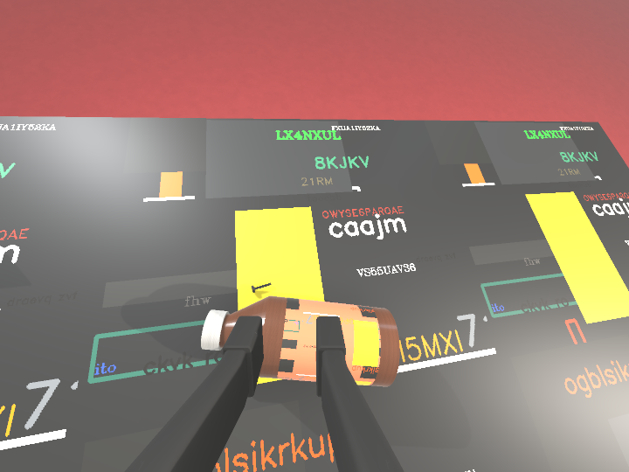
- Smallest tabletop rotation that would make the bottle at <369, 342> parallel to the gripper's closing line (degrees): 5°
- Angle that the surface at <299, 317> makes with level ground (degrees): 27°
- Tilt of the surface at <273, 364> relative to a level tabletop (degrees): 39°
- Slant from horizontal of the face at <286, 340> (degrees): 5°
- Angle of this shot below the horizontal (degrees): 67°
